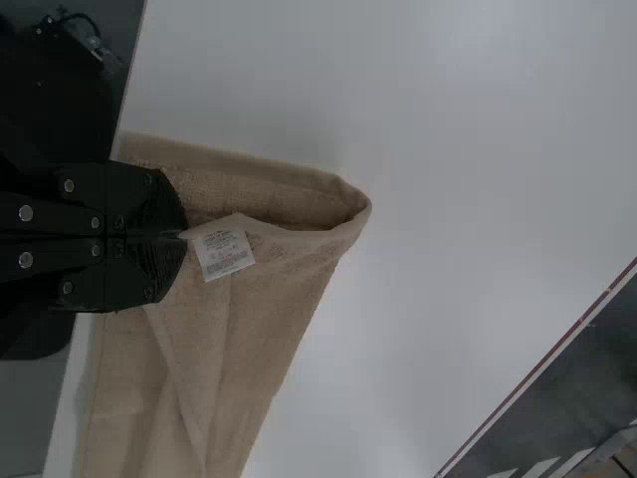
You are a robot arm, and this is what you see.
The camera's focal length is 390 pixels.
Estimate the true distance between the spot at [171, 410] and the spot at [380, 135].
About 280 mm
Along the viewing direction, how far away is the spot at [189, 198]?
About 238 mm
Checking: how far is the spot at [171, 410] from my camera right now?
About 329 mm
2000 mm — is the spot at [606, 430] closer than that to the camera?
No
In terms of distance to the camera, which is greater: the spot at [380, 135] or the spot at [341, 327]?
The spot at [341, 327]
